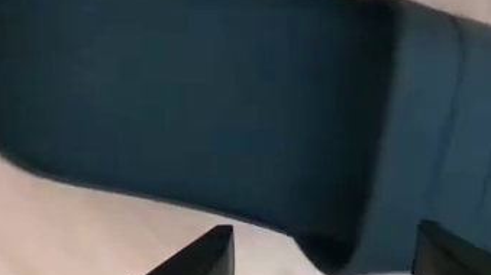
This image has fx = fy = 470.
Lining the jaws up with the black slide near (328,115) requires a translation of 0.9 cm right and 0.9 cm up.
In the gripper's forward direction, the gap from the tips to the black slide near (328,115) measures 8.2 cm.
